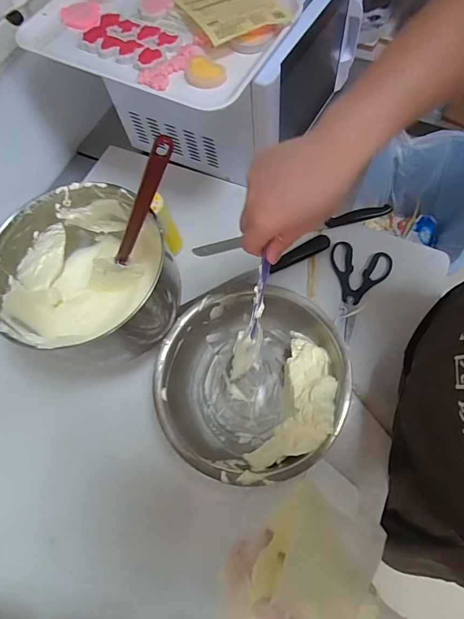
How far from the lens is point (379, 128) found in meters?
0.311

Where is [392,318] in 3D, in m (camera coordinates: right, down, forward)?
(0.260, 0.013, 0.614)

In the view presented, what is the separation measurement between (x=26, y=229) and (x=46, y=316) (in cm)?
13.3

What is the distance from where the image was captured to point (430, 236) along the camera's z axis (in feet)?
4.441

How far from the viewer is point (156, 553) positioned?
588mm

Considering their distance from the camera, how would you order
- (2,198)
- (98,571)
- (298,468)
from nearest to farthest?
(298,468)
(98,571)
(2,198)

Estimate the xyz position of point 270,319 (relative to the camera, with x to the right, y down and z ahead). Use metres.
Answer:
(0.065, 0.014, 0.626)

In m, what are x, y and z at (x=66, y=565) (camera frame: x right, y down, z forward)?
(-0.222, 0.345, 0.567)

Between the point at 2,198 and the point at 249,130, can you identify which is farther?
the point at 2,198

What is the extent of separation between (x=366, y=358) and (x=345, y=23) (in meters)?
0.614

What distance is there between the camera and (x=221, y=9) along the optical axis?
53.4 cm

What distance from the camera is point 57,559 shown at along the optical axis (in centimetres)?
57.0

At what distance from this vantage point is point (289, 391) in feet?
1.954

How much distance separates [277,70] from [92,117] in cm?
40.6

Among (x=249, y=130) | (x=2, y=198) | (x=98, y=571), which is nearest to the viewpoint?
(x=98, y=571)

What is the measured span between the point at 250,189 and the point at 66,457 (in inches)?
20.98

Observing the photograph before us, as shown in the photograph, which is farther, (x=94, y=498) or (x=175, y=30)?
(x=94, y=498)

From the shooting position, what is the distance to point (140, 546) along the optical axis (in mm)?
594

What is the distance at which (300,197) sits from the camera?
1.095 ft

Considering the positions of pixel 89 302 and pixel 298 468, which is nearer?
pixel 298 468

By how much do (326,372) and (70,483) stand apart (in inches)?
16.85

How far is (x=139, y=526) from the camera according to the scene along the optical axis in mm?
610

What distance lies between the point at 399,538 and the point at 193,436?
31.3 centimetres
